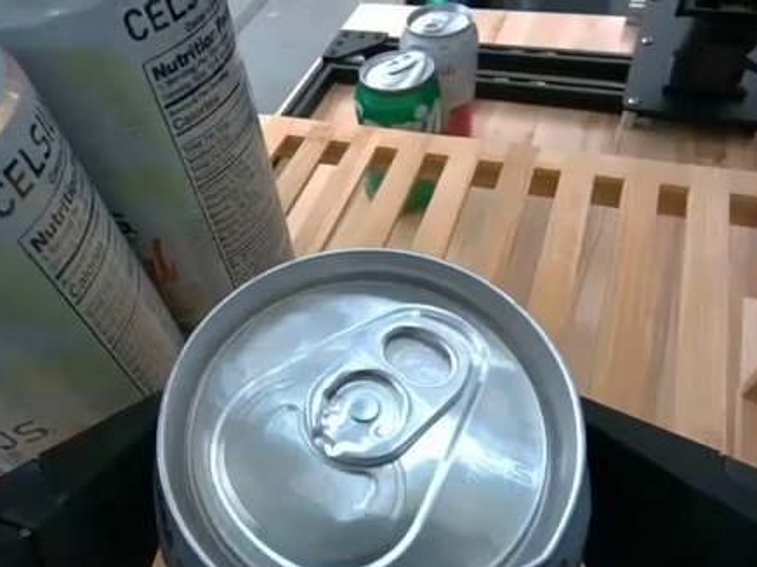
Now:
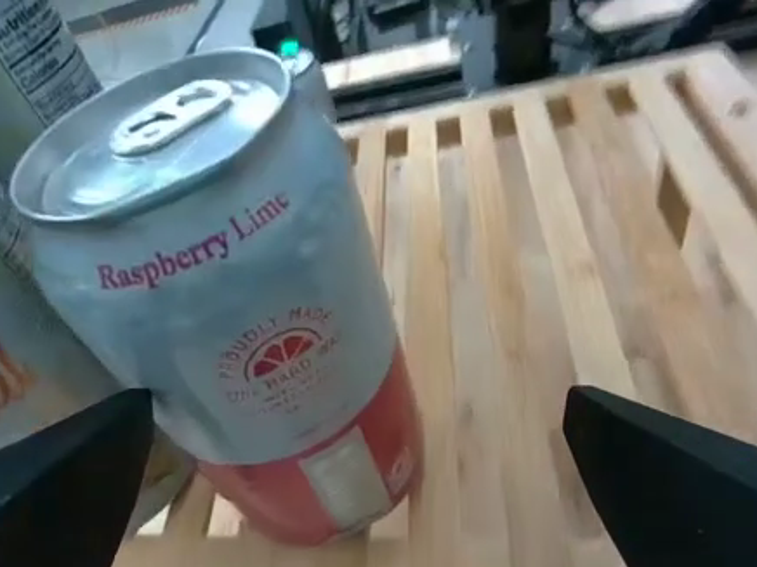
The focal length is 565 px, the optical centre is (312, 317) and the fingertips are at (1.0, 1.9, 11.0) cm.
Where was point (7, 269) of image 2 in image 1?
[114, 361]
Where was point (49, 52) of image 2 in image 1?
[212, 89]
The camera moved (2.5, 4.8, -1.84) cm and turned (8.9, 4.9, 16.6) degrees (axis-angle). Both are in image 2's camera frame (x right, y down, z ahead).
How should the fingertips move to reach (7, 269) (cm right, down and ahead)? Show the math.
In image 1: (114, 361)
Lens distortion: small
Corrected for the turn = (114, 361) rotated by (-8.9, -4.9, -16.6) degrees = (87, 520)
Parallax in y = 520 − 269 = 251 px
Pixels from centre = 520 − 317 = 203 px
Depth = (focal length × move down − pixels from centre × move ahead) ÷ parallax = (565 × 4.8 − 203 × (-1.84)) ÷ 251 = (2712 − (-373.52)) ÷ 251 = 3085.52 ÷ 251 = 12.3 cm
Right of the camera = (x − centre x) × depth ÷ focal length = (7 − 312) × 12.3 ÷ 565 = -6.6 cm
Down from the camera = (y − centre y) × depth ÷ focal length = (269 − 317) × 12.3 ÷ 565 = -1.0 cm
From the fingertips = (right, down, depth) − fingertips = (-6.6, -1.0, 12.3) − (1.0, 1.9, 11.0) = (-7.6, -2.9, 1.3) cm
Would the fingertips close on that exact spot? no
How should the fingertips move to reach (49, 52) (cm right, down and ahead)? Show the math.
In image 1: (212, 89)
Lens distortion: small
Corrected for the turn = (212, 89) rotated by (-8.9, -4.9, -16.6) degrees = (120, 224)
Parallax in y = 224 − 52 = 172 px
Pixels from centre = 224 − 317 = -93 px
Depth = (focal length × move down − pixels from centre × move ahead) ÷ parallax = (565 × 4.8 − (-93) × (-1.84)) ÷ 172 = (2712 − 171.12) ÷ 172 = 2540.88 ÷ 172 = 14.8 cm
Right of the camera = (x − centre x) × depth ÷ focal length = (49 − 312) × 14.8 ÷ 565 = -6.9 cm
Down from the camera = (y − centre y) × depth ÷ focal length = (52 − 317) × 14.8 ÷ 565 = -6.9 cm
From the fingertips = (right, down, depth) − fingertips = (-6.9, -6.9, 14.8) − (1.0, 1.9, 11.0) = (-7.9, -8.8, 3.8) cm
Would the fingertips close on that exact spot? no
